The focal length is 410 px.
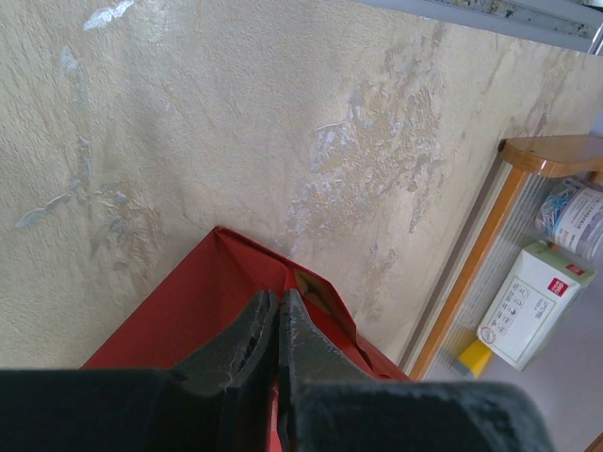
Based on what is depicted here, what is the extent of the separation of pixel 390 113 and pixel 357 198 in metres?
0.047

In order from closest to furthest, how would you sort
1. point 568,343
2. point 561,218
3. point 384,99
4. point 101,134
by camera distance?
point 101,134, point 384,99, point 561,218, point 568,343

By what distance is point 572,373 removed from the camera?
443 mm

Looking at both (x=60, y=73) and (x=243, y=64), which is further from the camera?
(x=243, y=64)

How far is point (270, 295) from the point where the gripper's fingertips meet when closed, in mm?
16

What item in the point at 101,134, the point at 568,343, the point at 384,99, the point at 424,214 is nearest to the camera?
the point at 101,134

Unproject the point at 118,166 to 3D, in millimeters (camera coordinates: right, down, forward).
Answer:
(-62, -20, 136)

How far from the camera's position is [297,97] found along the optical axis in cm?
16.4

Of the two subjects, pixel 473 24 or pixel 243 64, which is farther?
pixel 473 24

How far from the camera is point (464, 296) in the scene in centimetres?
33.2

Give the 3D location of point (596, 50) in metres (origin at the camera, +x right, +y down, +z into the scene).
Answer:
(0.244, -0.145, 0.334)

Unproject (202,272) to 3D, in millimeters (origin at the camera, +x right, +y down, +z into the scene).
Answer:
(-42, 20, 171)

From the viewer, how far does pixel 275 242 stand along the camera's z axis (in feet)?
0.657

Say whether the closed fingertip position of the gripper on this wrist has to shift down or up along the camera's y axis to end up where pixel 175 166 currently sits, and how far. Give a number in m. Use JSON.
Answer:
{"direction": "up", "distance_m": 0.047}

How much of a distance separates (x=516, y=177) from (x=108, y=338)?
0.864 ft

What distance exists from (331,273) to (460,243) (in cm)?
13.6

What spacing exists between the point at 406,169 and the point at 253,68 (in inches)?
4.67

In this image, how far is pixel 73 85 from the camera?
116 mm

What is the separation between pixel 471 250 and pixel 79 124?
0.903ft

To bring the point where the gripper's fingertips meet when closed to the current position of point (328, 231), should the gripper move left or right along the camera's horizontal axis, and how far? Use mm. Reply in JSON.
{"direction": "right", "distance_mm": 22}

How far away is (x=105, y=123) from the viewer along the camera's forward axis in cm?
12.6

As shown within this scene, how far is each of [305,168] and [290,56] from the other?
51mm

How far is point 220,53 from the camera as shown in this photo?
0.448ft

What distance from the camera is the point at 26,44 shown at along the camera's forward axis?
0.345 feet

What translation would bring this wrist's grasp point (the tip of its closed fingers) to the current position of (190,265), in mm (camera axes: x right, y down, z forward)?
(-39, -9, 23)

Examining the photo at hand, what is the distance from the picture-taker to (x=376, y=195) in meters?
0.229

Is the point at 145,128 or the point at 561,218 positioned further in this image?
the point at 561,218
